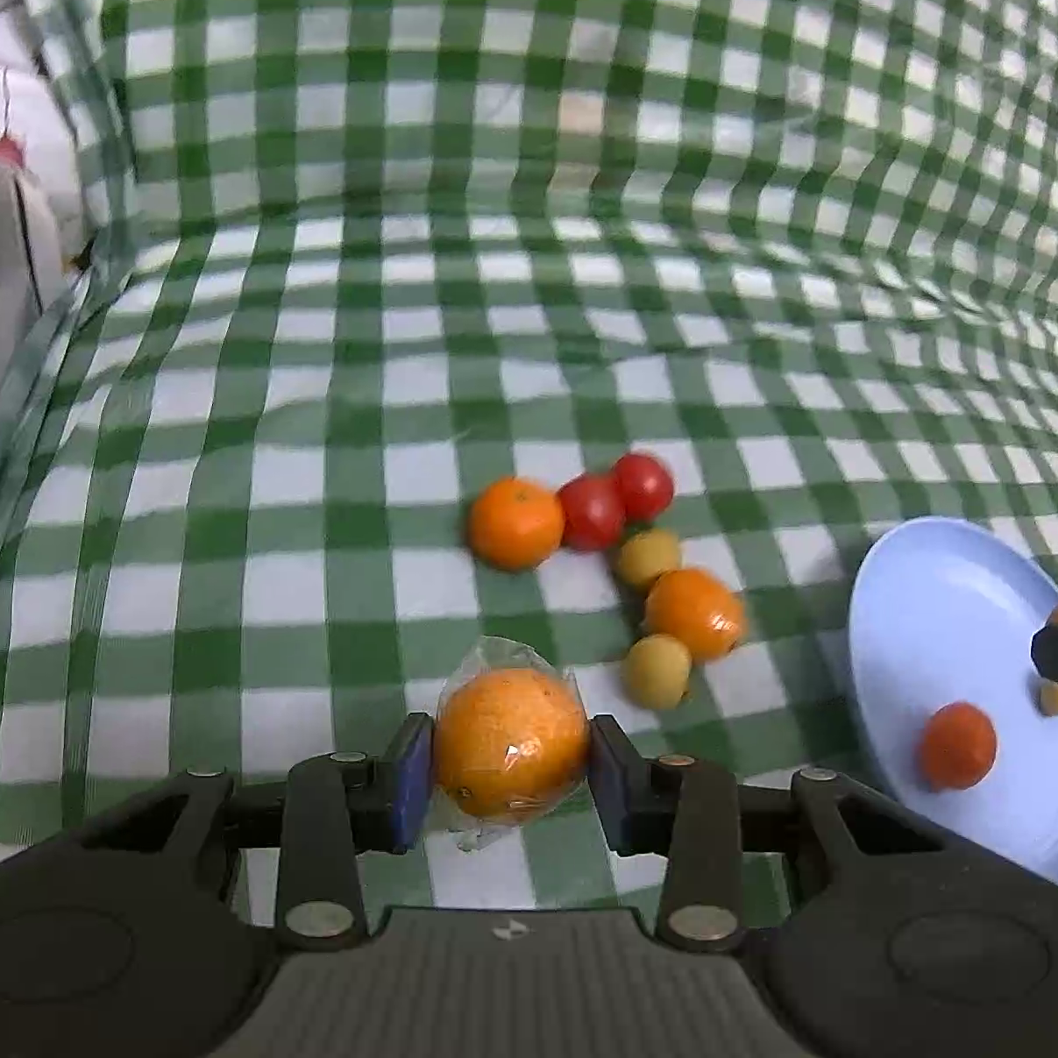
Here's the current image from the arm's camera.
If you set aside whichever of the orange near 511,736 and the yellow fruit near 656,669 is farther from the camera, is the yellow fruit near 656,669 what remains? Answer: no
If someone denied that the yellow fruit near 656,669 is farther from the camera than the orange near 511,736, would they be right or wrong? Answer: wrong
